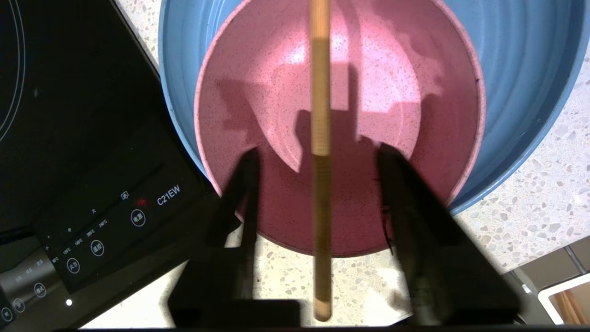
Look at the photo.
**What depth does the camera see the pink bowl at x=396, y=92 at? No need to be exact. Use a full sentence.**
The pink bowl at x=396, y=92 sits 15cm from the camera.

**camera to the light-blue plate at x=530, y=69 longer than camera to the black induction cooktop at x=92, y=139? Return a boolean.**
false

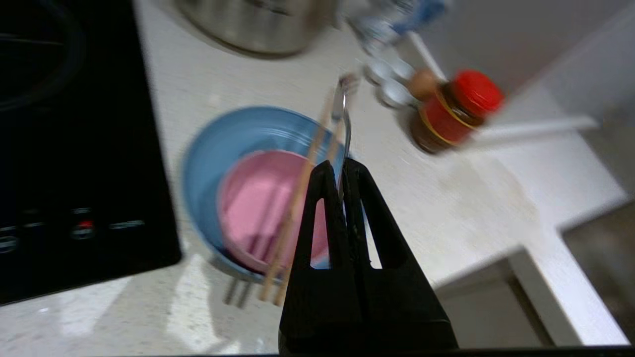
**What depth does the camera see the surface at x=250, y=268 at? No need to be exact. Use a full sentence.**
The surface at x=250, y=268 sits 27cm from the camera.

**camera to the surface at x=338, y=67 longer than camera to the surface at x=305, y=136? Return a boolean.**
true

